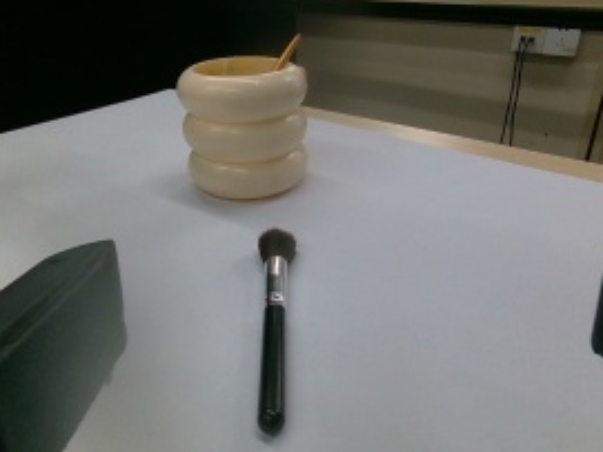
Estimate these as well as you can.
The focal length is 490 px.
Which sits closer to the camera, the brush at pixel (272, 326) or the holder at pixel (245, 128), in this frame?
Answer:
brush
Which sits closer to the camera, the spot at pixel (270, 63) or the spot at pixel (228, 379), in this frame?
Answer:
spot at pixel (228, 379)
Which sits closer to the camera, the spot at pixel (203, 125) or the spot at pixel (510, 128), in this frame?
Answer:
spot at pixel (203, 125)
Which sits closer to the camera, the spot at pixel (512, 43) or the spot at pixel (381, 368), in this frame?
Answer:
spot at pixel (381, 368)
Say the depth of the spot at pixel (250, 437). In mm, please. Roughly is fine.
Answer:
202
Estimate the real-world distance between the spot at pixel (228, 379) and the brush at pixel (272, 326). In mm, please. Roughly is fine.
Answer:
33
